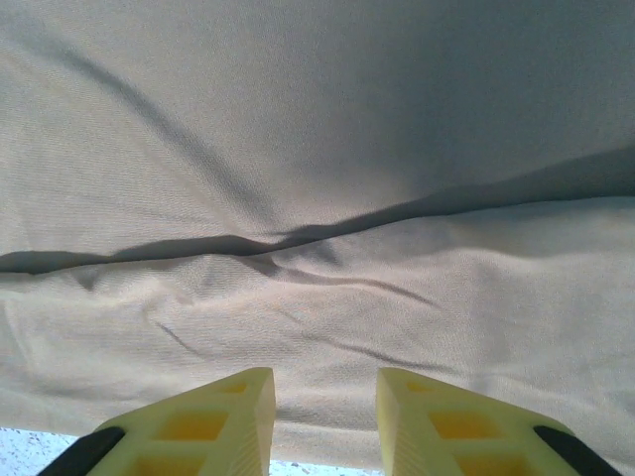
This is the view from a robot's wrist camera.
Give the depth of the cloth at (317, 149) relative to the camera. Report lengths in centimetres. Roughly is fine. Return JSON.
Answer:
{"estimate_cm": 12}
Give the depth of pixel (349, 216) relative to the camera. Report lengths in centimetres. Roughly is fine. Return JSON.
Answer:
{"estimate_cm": 13}
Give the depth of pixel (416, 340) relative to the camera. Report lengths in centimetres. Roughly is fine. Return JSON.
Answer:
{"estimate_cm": 14}
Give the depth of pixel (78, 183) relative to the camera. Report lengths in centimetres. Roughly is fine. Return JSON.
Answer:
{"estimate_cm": 15}
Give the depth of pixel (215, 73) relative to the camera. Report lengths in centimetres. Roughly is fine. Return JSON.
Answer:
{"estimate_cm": 12}
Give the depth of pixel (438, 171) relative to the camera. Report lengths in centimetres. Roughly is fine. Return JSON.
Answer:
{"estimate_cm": 12}
